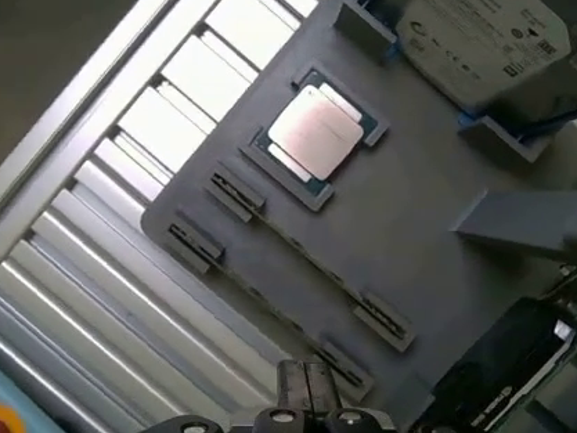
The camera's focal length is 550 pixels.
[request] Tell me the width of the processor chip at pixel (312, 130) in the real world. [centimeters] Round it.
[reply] 4 cm
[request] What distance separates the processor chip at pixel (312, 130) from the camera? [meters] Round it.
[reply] 0.30 m
